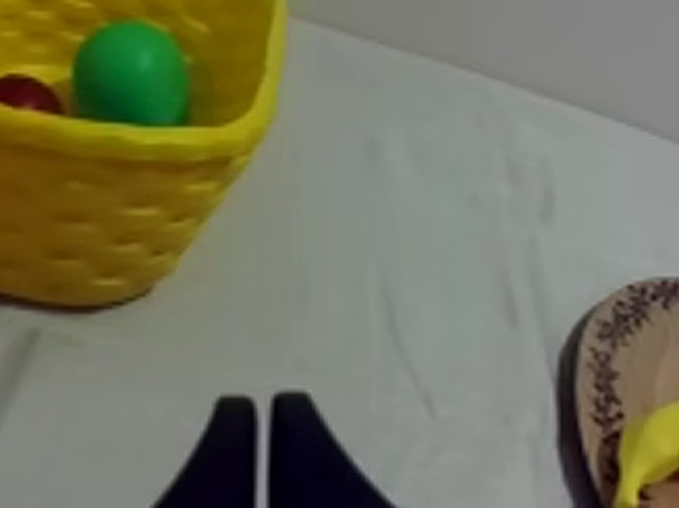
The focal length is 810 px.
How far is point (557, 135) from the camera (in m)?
0.61
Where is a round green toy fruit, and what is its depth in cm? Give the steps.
Position in the image: (129, 69)
Opposite edges: (73, 73), (187, 73)
Size in the image = 187 - 73 = 114 px
True size ≈ 6.0 cm
Distance from the camera = focal length × true size / size in the image = 810 × 6.0 / 114 = 42.6 cm
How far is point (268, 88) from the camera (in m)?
0.32
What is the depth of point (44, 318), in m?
0.34
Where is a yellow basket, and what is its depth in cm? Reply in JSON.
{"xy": [46, 212], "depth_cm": 29.0}
